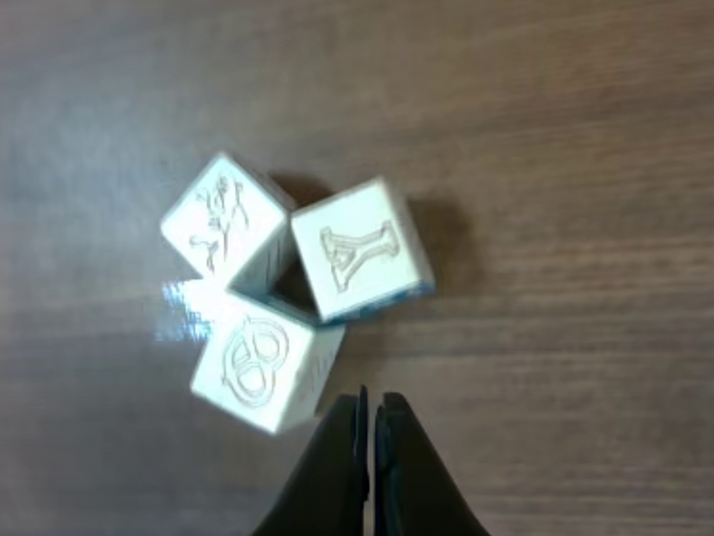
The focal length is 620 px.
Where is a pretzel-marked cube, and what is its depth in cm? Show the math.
Pixel: (270, 351)
Endpoints: (240, 417), (282, 304)
Span in the image = √((282 − 240)² + (417 − 304)²) = 121 px
Actual span ≈ 3.3 cm
Depth = focal length × actual span ÷ span in the image = 620 × 3.3 ÷ 121 = 16.9 cm
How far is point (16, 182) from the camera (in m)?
0.238
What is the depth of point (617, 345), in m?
0.176
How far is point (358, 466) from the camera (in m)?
0.070
